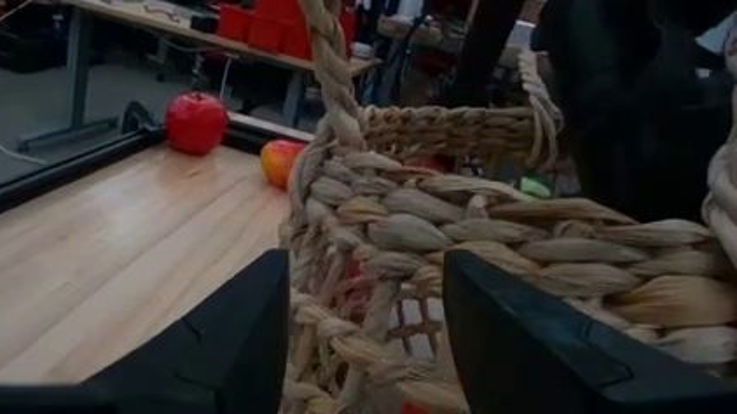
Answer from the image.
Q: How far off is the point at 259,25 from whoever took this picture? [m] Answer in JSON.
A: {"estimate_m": 2.128}
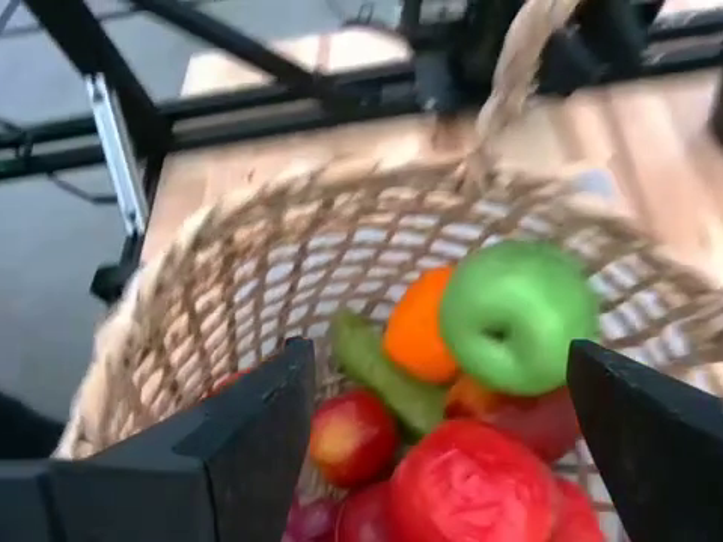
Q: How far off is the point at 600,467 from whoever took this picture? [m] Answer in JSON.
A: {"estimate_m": 0.090}
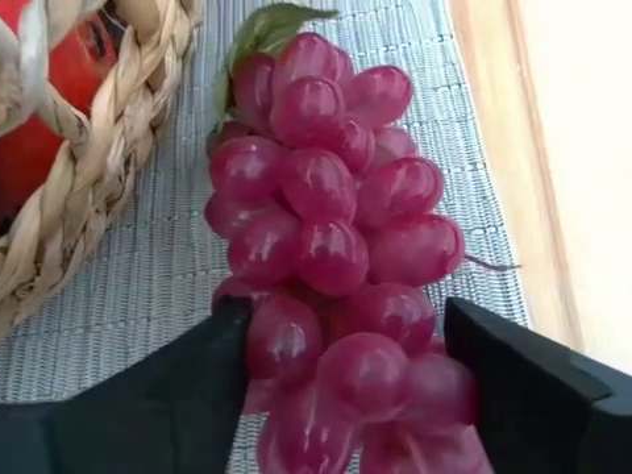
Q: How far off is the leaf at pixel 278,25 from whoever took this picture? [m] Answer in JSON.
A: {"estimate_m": 0.128}
